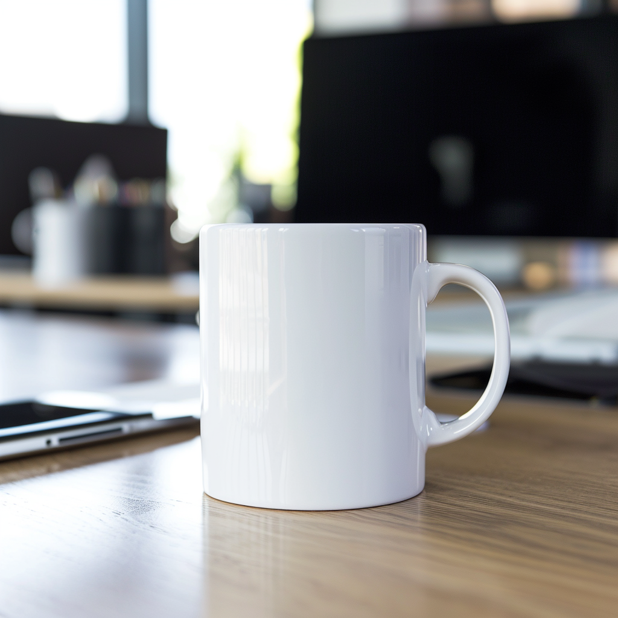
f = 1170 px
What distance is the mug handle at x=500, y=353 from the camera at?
0.417 m from the camera.

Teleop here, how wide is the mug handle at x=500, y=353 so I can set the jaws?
I'd say 0.031 m.

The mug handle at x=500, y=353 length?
Around 0.060 m long.

